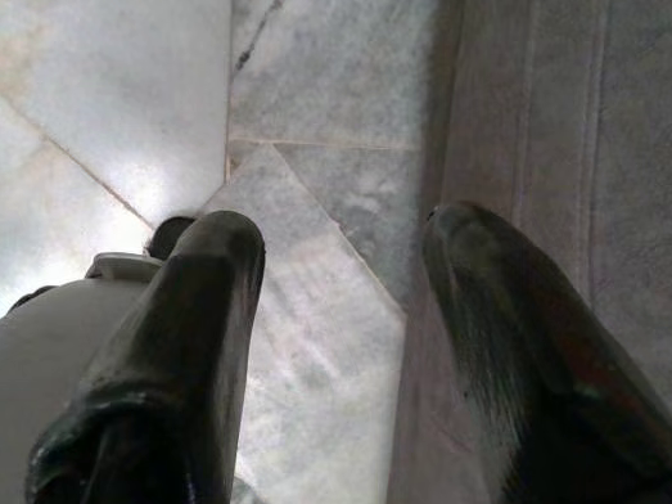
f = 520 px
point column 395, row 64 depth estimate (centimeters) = 63.4
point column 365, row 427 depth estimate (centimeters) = 69.6
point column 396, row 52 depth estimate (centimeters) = 63.3
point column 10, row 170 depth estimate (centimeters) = 56.2
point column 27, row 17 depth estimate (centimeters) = 54.5
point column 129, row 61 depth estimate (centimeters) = 57.1
